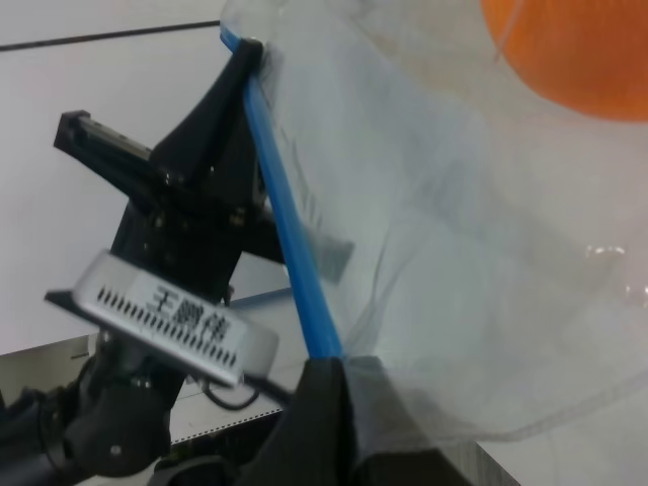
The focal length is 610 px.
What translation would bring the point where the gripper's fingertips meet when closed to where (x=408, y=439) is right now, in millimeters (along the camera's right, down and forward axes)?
(9, -3, -34)

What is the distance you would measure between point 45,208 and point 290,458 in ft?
2.569

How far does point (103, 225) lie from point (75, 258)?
5.7 cm

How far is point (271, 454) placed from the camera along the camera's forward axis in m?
0.083

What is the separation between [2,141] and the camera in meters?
0.745

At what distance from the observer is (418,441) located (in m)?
0.086

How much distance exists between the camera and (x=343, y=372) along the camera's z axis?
107 millimetres

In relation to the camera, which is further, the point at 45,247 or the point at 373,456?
the point at 45,247

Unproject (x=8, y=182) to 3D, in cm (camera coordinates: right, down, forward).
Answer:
(-38.7, -7.5, 76.0)

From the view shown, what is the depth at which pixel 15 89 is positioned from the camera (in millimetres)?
731

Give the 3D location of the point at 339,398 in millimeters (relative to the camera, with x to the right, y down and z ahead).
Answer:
(2, 25, 98)

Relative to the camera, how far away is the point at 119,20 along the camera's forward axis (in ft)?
2.431

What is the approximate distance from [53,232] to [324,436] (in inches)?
30.94

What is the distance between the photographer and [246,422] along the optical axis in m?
1.395

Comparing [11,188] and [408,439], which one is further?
[11,188]

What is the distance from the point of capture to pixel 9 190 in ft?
2.503

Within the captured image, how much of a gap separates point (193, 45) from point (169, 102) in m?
0.078

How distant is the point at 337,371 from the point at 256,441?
4.277 feet

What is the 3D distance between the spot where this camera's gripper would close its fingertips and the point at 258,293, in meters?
0.796

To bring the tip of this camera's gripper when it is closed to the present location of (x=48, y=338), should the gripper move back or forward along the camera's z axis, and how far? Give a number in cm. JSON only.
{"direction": "forward", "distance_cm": 70.8}

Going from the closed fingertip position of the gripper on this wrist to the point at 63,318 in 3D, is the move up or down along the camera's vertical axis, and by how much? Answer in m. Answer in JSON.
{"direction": "down", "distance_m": 0.069}

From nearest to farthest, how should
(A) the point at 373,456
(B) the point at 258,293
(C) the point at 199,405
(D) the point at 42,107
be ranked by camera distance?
1. (A) the point at 373,456
2. (D) the point at 42,107
3. (B) the point at 258,293
4. (C) the point at 199,405

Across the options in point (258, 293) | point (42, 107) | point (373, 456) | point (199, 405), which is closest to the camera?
point (373, 456)

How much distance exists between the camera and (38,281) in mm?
804

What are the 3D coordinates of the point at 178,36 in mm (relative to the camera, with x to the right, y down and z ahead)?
(-182, -255, 765)
